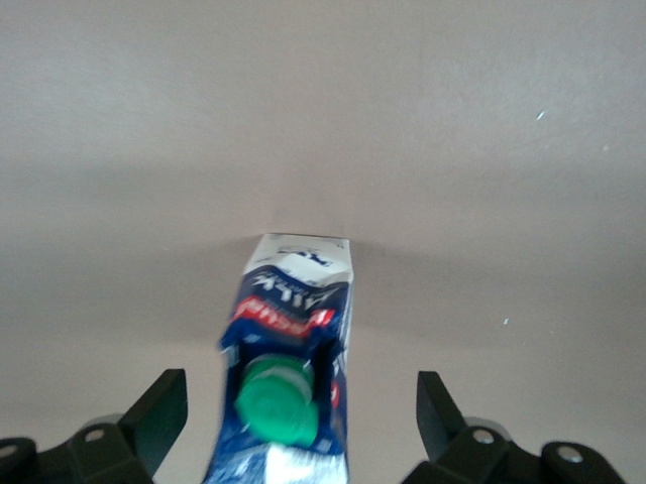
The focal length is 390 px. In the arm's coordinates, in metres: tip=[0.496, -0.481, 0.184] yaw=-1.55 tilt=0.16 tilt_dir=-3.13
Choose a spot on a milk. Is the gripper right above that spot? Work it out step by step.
Milk: pixel (290, 363)
Going straight down, the gripper lands at: (301, 394)
Gap right in the picture ≈ -0.005 m
Gap up in the picture ≈ 0.013 m
Picture right, in the arm's axes = (cos(yaw), sin(yaw)) = (cos(-1.55), sin(-1.55)) = (0.021, -1.000)
Picture up, in the arm's axes = (-sin(yaw), cos(yaw)) = (1.000, 0.021)
Move = gap right × picture right + gap up × picture up = -0.005 × (0.021, -1.000) + 0.013 × (1.000, 0.021) = (0.013, 0.005) m
Target = tip + move = (0.496, -0.481) + (0.013, 0.005) = (0.509, -0.476) m
Distance to move = √(0.013² + 0.005²) = 0.014 m
Lined up (within 0.02 m)? 0.014 < 0.02, so yes
